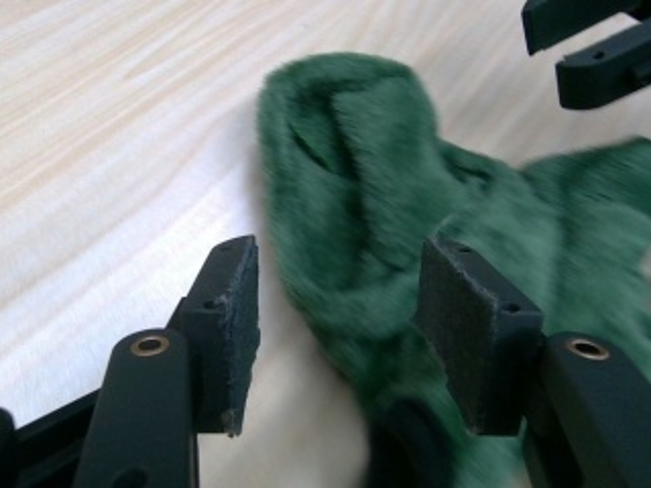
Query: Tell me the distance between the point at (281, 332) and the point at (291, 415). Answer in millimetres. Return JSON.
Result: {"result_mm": 30}
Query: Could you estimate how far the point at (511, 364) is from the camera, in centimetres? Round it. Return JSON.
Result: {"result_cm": 7}
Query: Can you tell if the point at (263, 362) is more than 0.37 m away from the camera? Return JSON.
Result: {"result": false}
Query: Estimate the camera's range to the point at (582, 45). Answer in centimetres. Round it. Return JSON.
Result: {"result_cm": 31}
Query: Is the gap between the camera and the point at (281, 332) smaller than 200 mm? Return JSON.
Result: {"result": true}
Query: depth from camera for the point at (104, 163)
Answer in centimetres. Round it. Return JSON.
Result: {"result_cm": 18}
